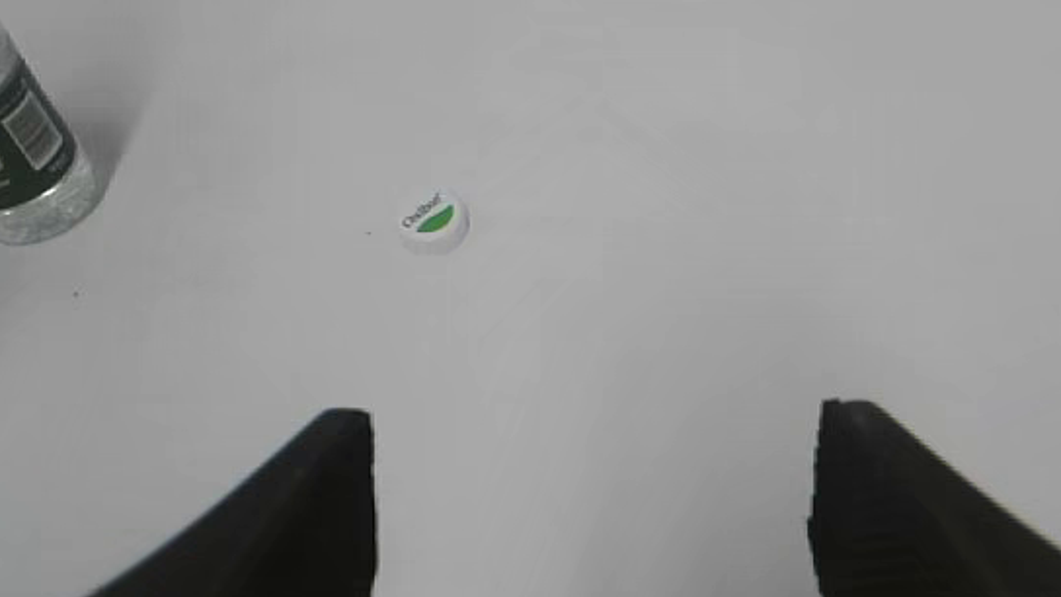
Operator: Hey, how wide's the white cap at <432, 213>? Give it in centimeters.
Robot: 3.1
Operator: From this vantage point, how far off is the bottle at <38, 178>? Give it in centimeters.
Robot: 40.1
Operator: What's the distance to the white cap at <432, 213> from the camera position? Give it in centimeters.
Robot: 42.8
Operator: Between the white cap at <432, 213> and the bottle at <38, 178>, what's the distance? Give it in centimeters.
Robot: 16.1
